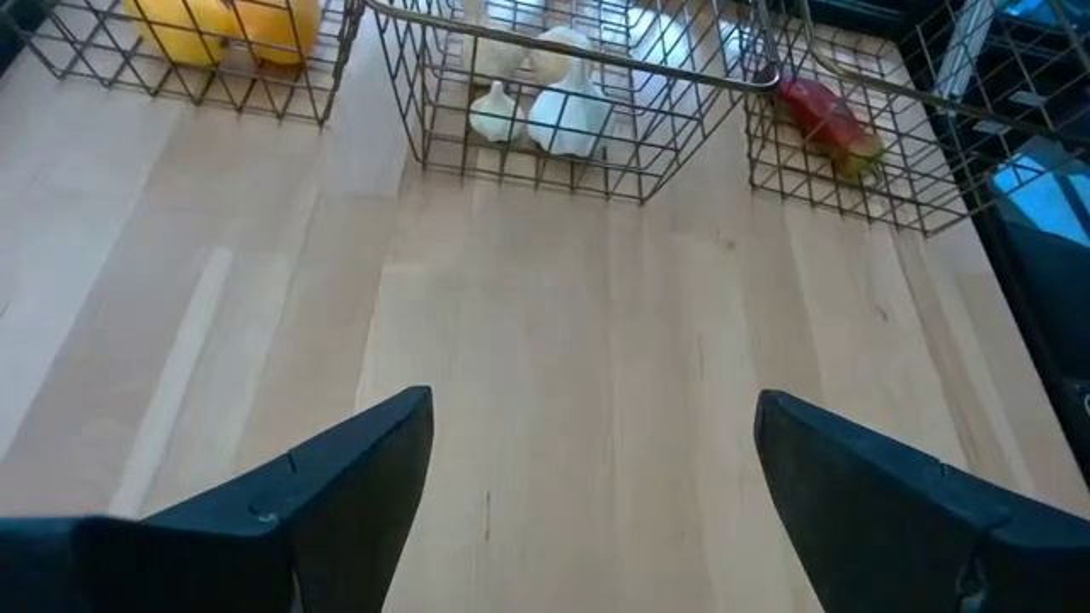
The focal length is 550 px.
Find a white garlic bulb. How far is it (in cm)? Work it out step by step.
Position in the image: (494, 108)
Opposite edges: (481, 133), (513, 102)
Apparent size = √((513 - 481)² + (133 - 102)²) = 45 px
Real size ≈ 3.0 cm
Distance = focal length · real size / apparent size = 550 · 3.0 / 45 = 36.7 cm
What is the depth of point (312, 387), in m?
0.277
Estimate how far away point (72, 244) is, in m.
0.285
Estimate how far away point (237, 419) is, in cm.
26.3
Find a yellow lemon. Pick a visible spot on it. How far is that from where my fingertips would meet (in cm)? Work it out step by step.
Where the fingertips would meet: pixel (601, 408), depth ≈ 11.0 cm
Yellow lemon: pixel (256, 26), depth ≈ 34.0 cm
Ahead = object depth - fingertip depth = 34.0 - 11.0 = 23.0 cm
Right of the fingertips ≈ -19.3 cm
Down from the fingertips ≈ -19.7 cm
Straight-line distance = √(ahead² + right² + down²) = √(23.0² + (-19.3)² + (-19.7)²) = 35.9 cm
